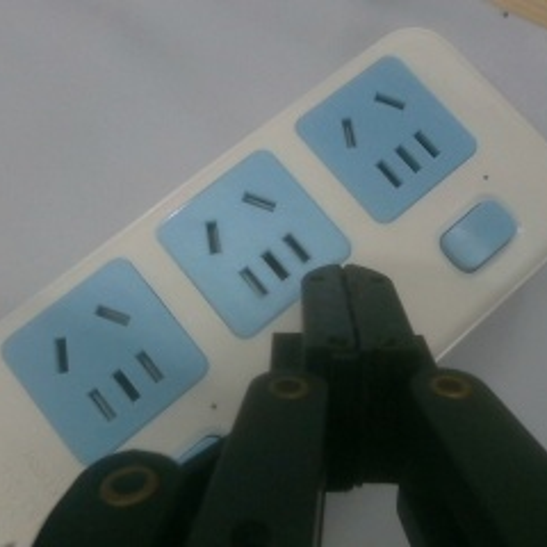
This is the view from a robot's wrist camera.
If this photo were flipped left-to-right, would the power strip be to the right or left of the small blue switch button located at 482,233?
right
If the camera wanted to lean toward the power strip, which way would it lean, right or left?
right
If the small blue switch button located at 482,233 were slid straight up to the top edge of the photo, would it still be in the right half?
yes
